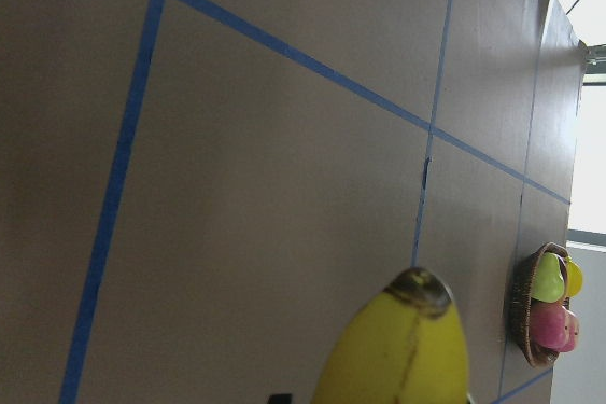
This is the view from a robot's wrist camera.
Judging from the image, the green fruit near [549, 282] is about 8.5 cm long.
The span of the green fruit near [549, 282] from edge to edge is 4.9 cm.
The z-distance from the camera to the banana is 12.1 cm.
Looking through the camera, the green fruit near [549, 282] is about 88.7 cm away.
